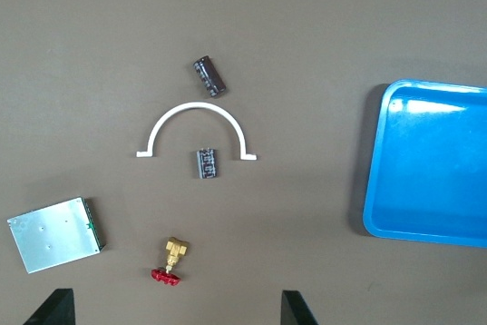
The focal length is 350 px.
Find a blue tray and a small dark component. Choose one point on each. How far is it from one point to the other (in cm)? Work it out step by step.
Blue tray: at (427, 182), depth ≈ 61.5 cm
Small dark component: at (203, 67), depth ≈ 56.0 cm
Offset across the image ≈ 43.6 cm
Depth offset = 61.5 - 56.0 = 5.5 cm
Distance = sqrt(offset across the image^2 + depth offset^2) = sqrt(43.6^2 + 5.5^2) = 43.9 cm
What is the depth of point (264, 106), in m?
0.60
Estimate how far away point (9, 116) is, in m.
0.59
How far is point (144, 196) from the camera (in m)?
0.61
